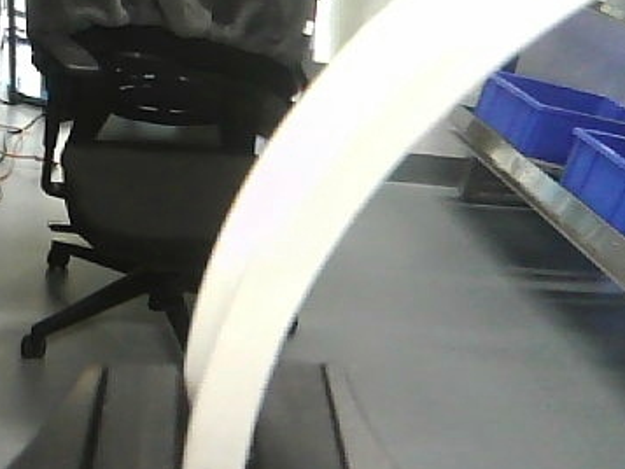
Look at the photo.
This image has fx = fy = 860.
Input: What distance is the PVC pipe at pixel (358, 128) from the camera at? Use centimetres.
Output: Around 8.4 centimetres.
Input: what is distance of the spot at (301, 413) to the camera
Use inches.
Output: Around 3.6 inches.
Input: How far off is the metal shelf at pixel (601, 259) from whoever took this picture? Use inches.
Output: Around 83.5 inches.
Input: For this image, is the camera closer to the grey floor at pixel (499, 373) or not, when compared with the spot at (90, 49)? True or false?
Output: False.
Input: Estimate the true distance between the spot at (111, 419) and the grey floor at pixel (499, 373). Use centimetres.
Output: Around 211.9 centimetres.
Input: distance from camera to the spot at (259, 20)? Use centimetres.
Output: Around 188.6 centimetres.
